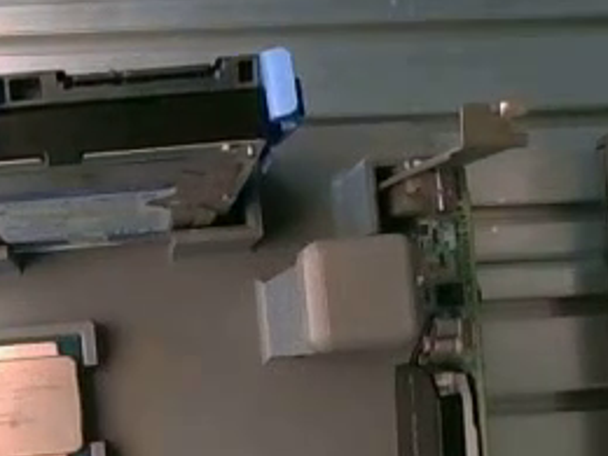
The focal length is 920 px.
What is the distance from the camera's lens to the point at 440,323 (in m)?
0.32

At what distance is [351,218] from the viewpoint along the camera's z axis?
0.37 metres

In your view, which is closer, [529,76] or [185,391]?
[185,391]

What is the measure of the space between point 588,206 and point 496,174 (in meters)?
0.04

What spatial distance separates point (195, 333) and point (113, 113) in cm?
15.8

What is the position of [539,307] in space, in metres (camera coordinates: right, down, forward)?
(0.097, 0.034, 0.404)

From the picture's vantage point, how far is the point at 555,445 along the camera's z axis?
39.6 cm

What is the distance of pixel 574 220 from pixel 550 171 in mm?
23

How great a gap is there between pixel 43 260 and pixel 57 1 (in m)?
0.11

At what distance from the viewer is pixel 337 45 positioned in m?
0.41

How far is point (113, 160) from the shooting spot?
230 millimetres

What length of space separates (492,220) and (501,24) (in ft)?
0.28

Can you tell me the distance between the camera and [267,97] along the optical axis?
0.23m

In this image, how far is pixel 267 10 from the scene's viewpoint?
0.40 m

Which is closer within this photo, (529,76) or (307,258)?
(307,258)

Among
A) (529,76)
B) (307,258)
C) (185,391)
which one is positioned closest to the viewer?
(307,258)

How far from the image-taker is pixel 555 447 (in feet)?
1.30

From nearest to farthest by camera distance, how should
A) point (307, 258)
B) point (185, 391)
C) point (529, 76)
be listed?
point (307, 258) → point (185, 391) → point (529, 76)

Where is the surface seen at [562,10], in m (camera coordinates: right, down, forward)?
(0.108, -0.092, 0.426)

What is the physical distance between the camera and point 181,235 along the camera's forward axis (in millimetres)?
336

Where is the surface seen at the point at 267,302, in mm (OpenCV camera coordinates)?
(-15, 30, 373)

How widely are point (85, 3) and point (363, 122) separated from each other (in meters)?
0.13
